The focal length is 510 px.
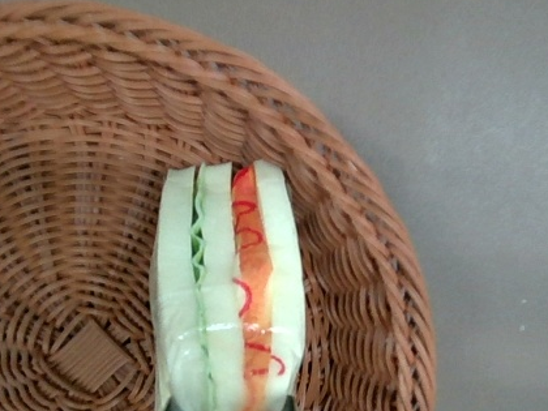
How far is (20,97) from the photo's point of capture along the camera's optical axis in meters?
0.21

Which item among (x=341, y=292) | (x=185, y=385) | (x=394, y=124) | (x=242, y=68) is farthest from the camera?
(x=394, y=124)

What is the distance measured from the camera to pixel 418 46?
0.24 meters

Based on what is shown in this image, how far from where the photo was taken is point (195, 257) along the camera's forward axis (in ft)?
0.54

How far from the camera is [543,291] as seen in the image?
0.24 metres

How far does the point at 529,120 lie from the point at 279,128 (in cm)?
13.1

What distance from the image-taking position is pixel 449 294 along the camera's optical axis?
0.805ft

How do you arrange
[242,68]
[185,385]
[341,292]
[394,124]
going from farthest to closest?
[394,124], [341,292], [242,68], [185,385]

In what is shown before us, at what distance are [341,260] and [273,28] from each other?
111 mm

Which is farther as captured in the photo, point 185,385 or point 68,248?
point 68,248

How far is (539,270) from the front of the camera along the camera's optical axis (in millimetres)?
244

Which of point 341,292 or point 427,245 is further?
point 427,245

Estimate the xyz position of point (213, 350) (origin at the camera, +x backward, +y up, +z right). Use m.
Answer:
(-0.148, -0.042, -0.018)

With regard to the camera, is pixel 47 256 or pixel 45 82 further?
pixel 47 256

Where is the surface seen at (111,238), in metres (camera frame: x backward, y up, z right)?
(-0.227, -0.015, -0.071)

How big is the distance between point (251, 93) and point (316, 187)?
0.04 meters

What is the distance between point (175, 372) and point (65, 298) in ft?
0.35

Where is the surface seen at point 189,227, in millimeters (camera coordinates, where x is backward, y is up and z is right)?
(-173, -8, -28)

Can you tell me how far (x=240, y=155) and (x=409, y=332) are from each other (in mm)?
98

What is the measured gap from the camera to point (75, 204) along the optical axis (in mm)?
226

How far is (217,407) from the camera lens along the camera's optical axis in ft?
0.46

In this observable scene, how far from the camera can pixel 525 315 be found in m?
0.25

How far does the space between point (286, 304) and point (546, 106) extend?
16.9cm
